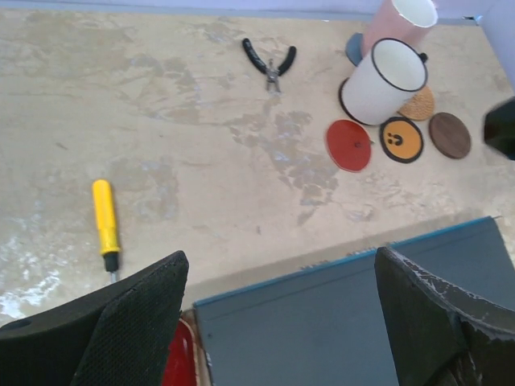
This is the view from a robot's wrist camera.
If this photo were mirrored horizontally, which would appear on the left, the yellow screwdriver at [105, 223] or the black handle at [260, 64]? The black handle
Compared with the black handle at [260, 64], which side edge of the frame is the white cup at [388, 78] closer to, right or left? Right
If this photo were rotated 90 degrees clockwise, would the yellow screwdriver at [105, 223] be below or above the white cup at [388, 78]? Above
